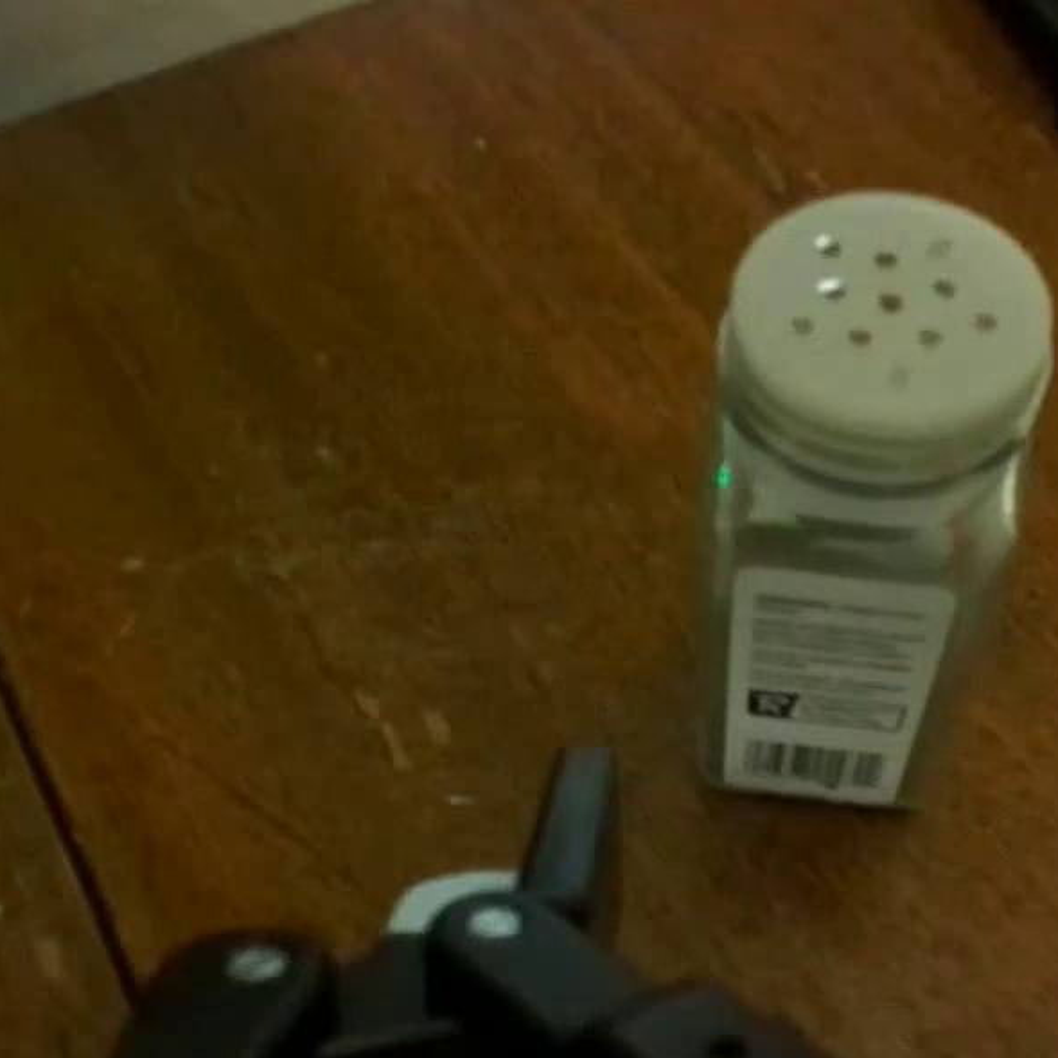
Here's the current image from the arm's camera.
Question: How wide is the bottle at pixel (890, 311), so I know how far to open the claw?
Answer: Somewhere near 4.0 centimetres.

